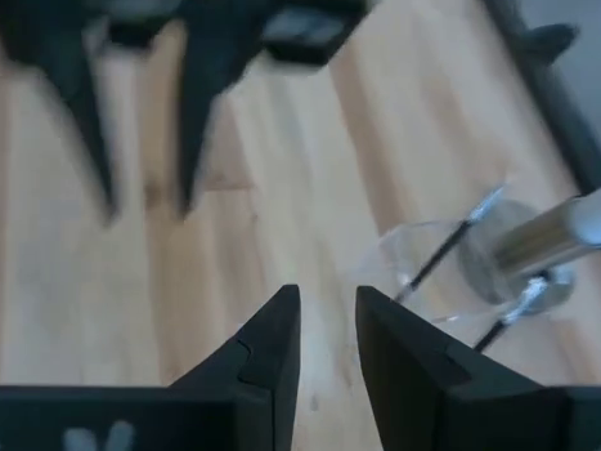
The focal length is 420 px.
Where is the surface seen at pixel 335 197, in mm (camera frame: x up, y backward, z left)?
(22, -337, -28)

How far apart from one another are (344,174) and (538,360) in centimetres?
21.0

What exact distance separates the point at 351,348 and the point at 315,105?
208 mm

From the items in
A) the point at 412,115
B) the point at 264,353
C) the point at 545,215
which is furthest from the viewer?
the point at 412,115

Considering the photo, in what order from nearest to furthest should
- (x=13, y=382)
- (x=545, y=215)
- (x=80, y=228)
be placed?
(x=13, y=382), (x=80, y=228), (x=545, y=215)

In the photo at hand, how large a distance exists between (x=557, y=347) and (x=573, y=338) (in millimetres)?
19

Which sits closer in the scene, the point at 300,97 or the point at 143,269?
the point at 143,269

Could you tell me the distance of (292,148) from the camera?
0.345m

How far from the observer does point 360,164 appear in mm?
357

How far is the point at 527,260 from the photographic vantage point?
1.070 ft

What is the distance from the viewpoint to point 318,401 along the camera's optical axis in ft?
0.890

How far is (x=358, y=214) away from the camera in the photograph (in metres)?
0.336

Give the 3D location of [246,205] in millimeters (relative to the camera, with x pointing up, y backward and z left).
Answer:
(15, -313, 41)

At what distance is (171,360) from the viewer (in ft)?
0.844

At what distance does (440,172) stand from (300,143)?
130 millimetres

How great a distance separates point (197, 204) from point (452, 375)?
0.862 feet

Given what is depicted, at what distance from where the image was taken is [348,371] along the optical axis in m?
0.284

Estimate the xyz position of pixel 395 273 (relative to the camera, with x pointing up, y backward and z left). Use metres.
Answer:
(-0.037, -0.324, -0.073)

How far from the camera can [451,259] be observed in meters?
0.343

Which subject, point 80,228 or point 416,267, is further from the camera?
point 416,267

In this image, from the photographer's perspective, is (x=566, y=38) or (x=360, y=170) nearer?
(x=360, y=170)

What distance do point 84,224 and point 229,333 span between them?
122 millimetres

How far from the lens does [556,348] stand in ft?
1.099
